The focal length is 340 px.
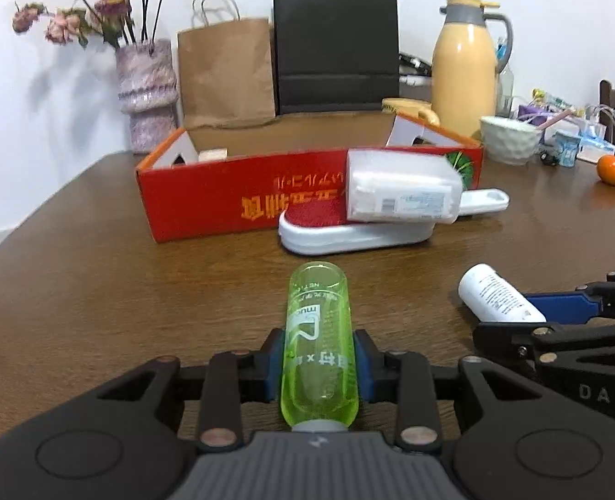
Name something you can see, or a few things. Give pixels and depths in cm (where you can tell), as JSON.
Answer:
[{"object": "clear green bottle", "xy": [320, 337]}, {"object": "brown table", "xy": [93, 278], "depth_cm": 25.6}, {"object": "yellow jug", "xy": [465, 66], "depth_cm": 53.0}, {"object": "orange", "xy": [612, 170]}, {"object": "frosted plastic box", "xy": [400, 188], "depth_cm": 22.9}, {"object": "bowl", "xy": [508, 144], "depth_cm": 47.6}]

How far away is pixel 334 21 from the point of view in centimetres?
57.7

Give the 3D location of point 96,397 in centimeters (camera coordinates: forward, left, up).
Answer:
(6.8, 5.3, -3.6)

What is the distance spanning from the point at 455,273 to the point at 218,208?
7.98 inches

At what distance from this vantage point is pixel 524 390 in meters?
0.070

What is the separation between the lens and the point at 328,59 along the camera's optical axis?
615mm

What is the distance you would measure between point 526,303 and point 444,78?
22.24 inches

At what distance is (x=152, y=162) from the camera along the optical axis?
0.299m

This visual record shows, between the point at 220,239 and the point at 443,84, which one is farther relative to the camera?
the point at 443,84

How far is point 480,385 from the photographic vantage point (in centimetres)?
7.5

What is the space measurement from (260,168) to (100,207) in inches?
10.66

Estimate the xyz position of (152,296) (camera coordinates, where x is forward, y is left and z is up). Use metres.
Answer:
(0.232, 0.114, -0.034)

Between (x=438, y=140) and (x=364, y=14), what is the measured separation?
0.400m

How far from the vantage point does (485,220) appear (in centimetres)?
31.7

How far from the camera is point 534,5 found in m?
0.638

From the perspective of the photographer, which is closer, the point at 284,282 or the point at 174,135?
the point at 284,282

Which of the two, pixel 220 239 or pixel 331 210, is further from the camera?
pixel 220 239

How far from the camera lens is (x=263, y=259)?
270mm
